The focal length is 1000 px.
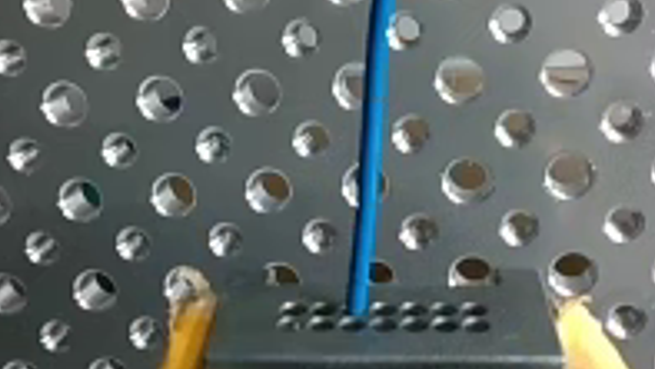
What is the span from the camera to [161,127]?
0.668ft

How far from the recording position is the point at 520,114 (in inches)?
7.65

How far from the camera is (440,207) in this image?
0.650ft

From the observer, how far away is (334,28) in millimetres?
193

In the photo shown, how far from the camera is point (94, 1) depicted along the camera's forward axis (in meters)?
0.200

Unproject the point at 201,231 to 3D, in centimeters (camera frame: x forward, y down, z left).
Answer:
(20.8, 1.0, 2.6)

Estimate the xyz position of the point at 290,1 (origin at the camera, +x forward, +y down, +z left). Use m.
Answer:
(0.193, -0.035, 0.007)

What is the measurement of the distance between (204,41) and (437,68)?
4.6cm

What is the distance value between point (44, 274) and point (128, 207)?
2.5cm

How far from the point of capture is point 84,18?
0.201 metres

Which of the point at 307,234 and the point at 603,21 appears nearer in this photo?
the point at 603,21

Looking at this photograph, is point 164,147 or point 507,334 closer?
point 507,334

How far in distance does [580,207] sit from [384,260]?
0.133 feet

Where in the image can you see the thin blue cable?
[380,18]

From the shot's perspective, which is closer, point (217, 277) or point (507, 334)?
point (507, 334)

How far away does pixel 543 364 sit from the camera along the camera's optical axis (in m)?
0.120

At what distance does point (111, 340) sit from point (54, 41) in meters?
0.064

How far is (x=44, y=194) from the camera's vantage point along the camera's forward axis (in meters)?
0.211
